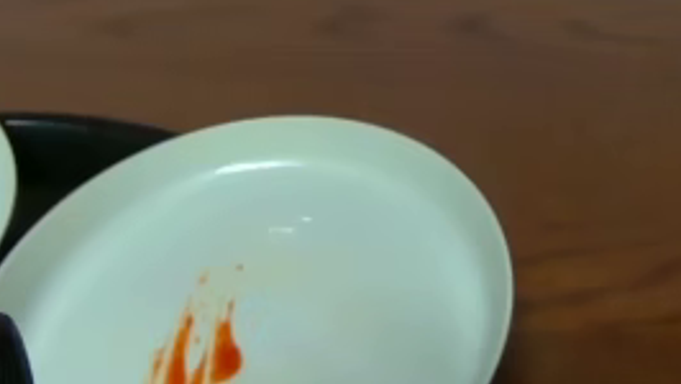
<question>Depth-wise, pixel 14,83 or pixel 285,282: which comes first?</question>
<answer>pixel 285,282</answer>
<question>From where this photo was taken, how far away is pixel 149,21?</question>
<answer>~0.529 meters</answer>
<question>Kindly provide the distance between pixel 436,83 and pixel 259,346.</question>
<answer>~0.228 meters</answer>
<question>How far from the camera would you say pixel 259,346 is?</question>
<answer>~0.304 meters</answer>
